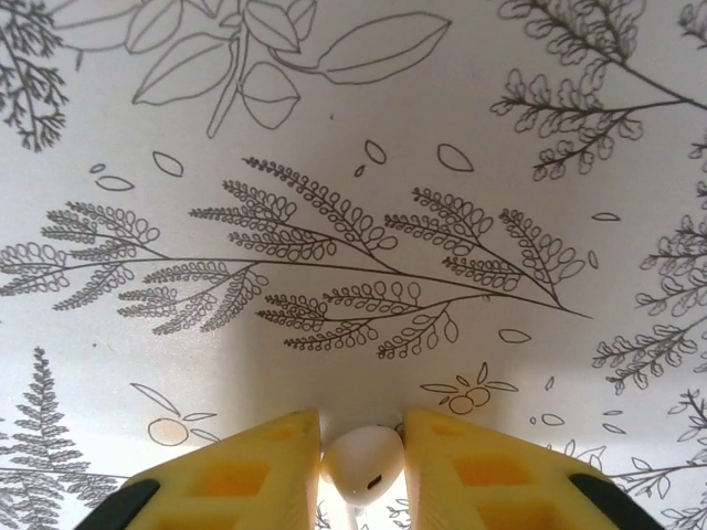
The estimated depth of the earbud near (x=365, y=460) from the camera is 9cm.
